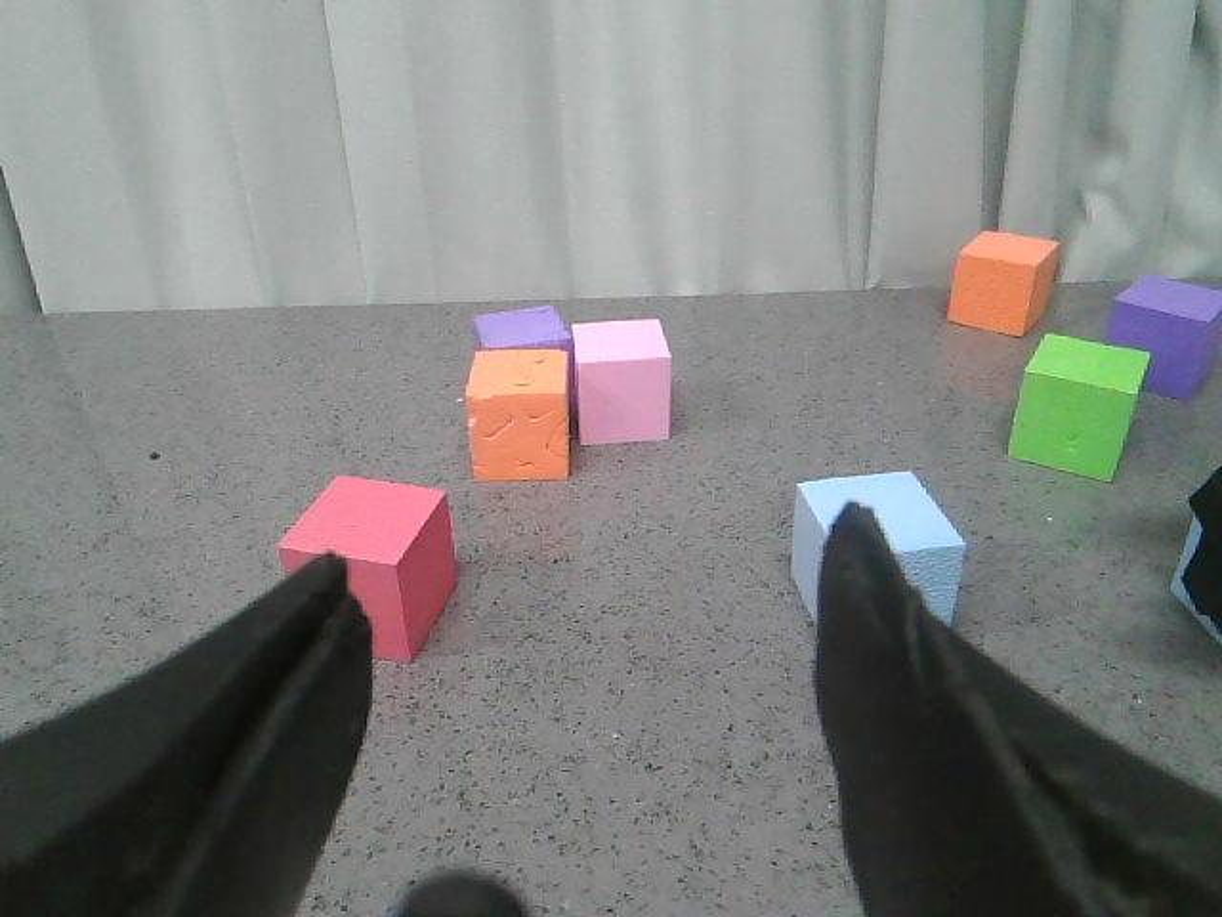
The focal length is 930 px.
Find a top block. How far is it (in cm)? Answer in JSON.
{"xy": [1003, 272], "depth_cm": 72.4}
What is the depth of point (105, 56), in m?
0.749
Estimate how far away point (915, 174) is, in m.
0.777
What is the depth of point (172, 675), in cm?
7.9
